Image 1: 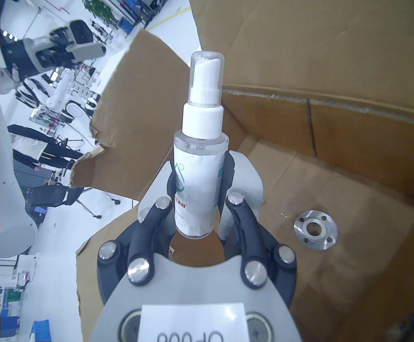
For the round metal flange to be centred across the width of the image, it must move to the left.
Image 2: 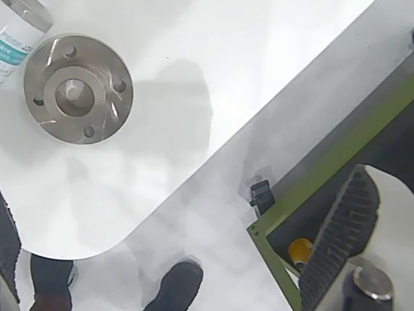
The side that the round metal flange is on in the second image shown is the left.
